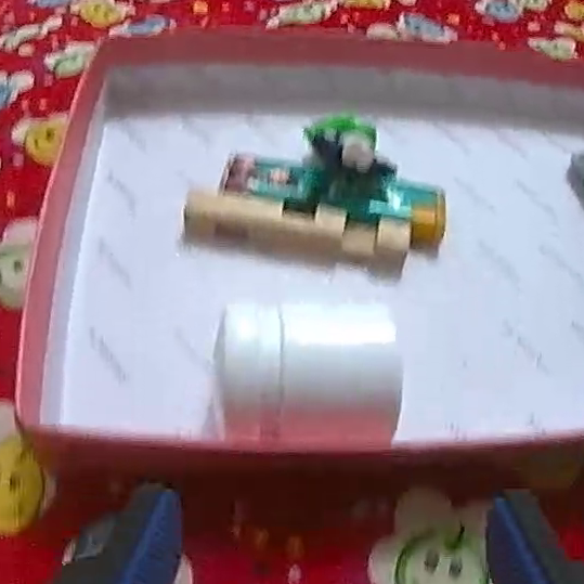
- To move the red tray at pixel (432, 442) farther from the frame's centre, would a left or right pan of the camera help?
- left
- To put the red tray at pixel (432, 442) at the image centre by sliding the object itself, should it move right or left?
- left
